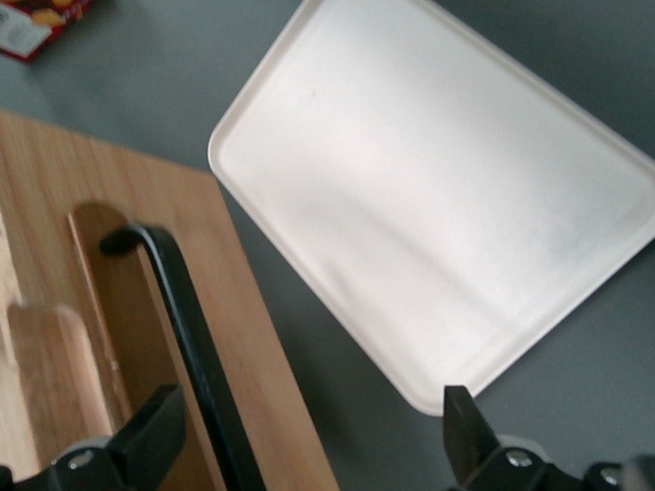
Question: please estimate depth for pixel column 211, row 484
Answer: 0.178 meters.

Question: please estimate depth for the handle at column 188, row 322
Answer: 0.187 meters.

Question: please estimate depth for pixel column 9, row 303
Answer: 0.178 meters.

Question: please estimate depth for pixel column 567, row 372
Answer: 0.340 meters.

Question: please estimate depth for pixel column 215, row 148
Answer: 0.494 meters.

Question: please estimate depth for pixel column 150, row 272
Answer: 0.221 meters.

